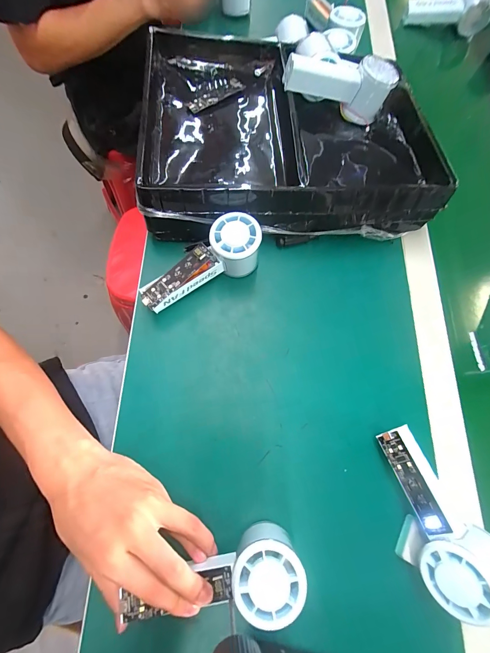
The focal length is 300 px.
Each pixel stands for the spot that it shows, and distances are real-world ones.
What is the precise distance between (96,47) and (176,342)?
2.089 feet

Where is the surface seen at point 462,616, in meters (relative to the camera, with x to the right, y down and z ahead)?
(0.178, 0.237, 0.242)

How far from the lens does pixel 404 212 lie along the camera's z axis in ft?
1.213

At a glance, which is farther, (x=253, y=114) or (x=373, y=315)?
(x=253, y=114)

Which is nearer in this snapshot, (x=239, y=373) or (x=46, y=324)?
(x=239, y=373)

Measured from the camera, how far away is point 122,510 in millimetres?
238

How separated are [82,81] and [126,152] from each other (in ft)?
0.626

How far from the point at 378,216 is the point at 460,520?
0.338 metres

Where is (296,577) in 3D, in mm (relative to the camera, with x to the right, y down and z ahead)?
(40, 198, 234)

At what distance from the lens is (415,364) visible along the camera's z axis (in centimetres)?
36.0

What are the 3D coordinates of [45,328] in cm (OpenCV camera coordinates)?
(-70.5, 0.7, 104.7)

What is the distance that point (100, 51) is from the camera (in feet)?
1.885

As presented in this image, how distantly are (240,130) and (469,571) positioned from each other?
52.5cm

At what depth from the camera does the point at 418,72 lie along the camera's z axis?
2.123 ft

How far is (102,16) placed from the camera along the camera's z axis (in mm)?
536

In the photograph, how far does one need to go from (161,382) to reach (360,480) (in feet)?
0.809

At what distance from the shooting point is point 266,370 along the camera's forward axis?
350 mm

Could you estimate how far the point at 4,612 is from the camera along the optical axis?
26.8 cm

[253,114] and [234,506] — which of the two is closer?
[234,506]

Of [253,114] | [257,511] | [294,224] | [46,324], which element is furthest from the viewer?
[46,324]

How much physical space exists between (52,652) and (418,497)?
1052 mm

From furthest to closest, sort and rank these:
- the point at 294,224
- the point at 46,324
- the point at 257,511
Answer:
1. the point at 46,324
2. the point at 294,224
3. the point at 257,511

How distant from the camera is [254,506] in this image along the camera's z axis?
12.94 inches
